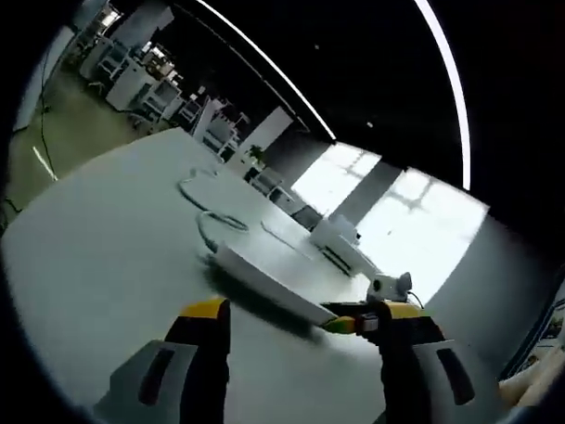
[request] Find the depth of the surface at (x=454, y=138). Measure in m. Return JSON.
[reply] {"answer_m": 1.63}
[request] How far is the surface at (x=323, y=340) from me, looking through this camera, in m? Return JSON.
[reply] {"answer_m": 0.27}
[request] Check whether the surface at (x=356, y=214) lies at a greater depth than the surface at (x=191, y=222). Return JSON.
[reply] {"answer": true}
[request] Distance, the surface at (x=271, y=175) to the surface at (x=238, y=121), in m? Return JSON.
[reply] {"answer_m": 3.19}
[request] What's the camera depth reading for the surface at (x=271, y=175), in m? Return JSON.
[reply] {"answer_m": 3.45}
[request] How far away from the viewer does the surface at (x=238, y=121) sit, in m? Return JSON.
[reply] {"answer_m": 5.49}
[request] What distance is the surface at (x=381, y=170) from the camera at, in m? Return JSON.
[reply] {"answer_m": 3.35}
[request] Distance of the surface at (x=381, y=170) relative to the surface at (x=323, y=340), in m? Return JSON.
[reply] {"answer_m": 3.73}
